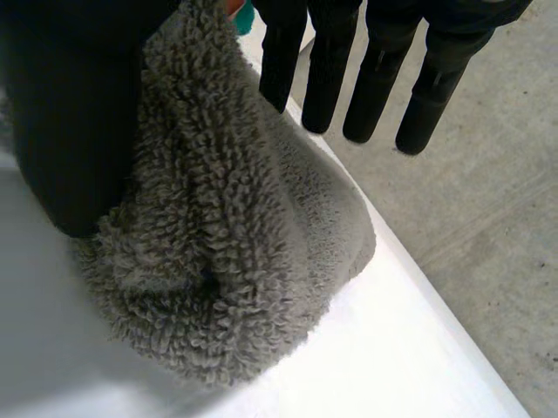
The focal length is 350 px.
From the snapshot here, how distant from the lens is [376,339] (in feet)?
0.79

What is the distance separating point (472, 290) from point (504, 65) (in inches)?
15.67

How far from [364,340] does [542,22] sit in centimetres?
66.8

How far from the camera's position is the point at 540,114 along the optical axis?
1.833 ft

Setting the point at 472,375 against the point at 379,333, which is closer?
the point at 379,333

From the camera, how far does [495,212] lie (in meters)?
0.57

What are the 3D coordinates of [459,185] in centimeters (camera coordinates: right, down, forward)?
(32.5, -3.6, 60.7)

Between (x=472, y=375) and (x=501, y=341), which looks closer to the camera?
(x=472, y=375)

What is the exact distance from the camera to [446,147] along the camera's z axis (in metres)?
0.63

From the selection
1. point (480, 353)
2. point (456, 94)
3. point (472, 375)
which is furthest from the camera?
point (456, 94)

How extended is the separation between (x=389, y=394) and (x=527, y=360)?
1.473ft

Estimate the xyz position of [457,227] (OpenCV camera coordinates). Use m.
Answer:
(0.316, 0.038, 0.596)

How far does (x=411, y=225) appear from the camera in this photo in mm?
640

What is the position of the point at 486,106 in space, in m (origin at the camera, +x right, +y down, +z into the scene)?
(0.374, -0.178, 0.606)

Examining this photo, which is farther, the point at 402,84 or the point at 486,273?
the point at 402,84

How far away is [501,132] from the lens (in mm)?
585

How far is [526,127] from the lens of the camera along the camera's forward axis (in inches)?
22.32

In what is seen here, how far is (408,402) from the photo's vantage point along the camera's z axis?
21.5 cm

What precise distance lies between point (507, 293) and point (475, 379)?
0.750 feet

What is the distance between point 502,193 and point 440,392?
429 mm

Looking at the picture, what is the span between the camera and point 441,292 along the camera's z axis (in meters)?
0.59

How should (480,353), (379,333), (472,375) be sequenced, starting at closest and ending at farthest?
(379,333)
(472,375)
(480,353)

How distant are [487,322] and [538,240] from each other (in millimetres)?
151
